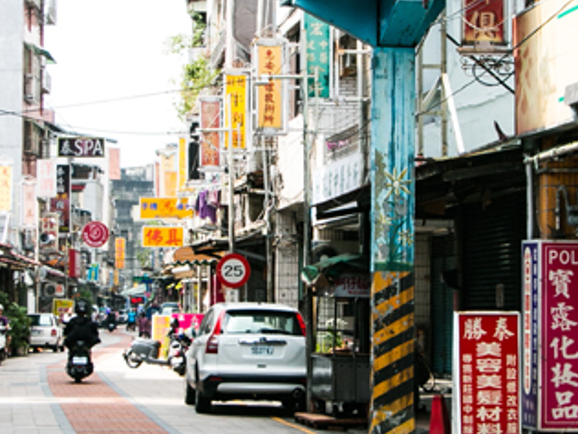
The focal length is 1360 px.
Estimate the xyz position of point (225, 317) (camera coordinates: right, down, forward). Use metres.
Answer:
(-0.97, 1.55, 20.96)

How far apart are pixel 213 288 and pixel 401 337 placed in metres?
29.9

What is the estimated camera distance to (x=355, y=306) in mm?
19358

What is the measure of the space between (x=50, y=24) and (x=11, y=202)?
61.6ft

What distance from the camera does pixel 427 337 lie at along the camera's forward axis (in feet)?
76.5

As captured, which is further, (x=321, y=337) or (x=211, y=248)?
(x=211, y=248)

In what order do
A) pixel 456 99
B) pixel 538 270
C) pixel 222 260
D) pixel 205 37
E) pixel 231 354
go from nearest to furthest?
pixel 538 270 → pixel 456 99 → pixel 231 354 → pixel 222 260 → pixel 205 37

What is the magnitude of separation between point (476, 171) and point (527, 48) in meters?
1.56

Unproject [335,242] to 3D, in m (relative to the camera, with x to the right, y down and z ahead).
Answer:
(0.91, 0.50, 26.42)

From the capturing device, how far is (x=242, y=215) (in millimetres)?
38191

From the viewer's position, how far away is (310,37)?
24016 millimetres

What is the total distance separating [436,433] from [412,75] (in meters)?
3.72

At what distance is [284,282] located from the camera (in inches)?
1237

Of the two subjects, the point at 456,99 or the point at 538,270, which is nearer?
the point at 538,270

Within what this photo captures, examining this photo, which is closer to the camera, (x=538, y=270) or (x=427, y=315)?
(x=538, y=270)

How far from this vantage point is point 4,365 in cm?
4025

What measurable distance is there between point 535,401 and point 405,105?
3325 millimetres

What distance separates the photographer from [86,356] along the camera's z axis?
2877 centimetres

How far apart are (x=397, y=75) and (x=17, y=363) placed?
29.9 meters

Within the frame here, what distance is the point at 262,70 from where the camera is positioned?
1064 inches

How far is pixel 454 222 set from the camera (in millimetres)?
20907

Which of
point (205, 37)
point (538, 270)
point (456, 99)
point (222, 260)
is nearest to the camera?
point (538, 270)

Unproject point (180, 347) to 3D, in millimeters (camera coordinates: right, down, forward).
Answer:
(-2693, 3222, 33818)
